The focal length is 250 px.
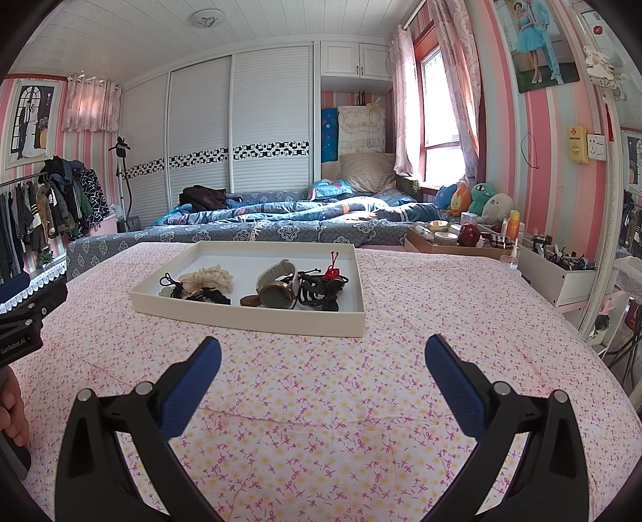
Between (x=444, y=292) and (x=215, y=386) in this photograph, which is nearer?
(x=215, y=386)

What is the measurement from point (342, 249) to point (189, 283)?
0.943ft

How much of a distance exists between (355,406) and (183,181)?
10.882 feet

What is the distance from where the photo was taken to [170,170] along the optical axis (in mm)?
2631

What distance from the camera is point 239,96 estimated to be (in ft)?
7.616

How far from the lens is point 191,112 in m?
2.360

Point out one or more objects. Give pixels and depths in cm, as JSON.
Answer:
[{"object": "floral tablecloth", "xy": [321, 401], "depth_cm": 18.7}, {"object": "watch", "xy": [277, 290], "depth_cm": 30.4}, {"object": "white tray", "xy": [256, 319], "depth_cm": 27.0}, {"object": "scrunchie", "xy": [212, 278], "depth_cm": 34.3}]

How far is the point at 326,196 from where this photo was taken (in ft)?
7.807

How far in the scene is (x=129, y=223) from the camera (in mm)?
2567

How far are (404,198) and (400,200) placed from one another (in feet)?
0.260

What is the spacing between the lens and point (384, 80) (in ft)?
7.210

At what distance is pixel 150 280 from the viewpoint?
1.078 ft

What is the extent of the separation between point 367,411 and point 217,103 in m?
3.271

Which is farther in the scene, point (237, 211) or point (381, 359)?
point (237, 211)

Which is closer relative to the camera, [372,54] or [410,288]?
[410,288]

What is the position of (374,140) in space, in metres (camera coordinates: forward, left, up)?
(2.560, -0.611, 1.420)

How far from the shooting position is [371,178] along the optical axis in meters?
2.457

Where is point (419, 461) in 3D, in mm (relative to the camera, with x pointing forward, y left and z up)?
(125, -70, -142)
